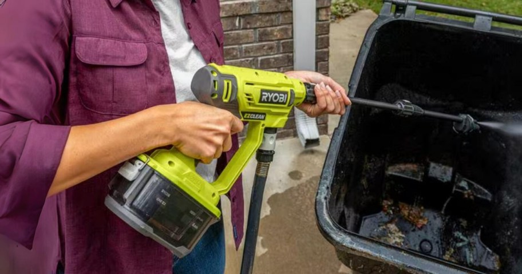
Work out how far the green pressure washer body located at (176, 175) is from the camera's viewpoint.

1.104 m.

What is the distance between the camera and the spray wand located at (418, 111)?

1.496 m.

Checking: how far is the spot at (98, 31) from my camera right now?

1.059 m.

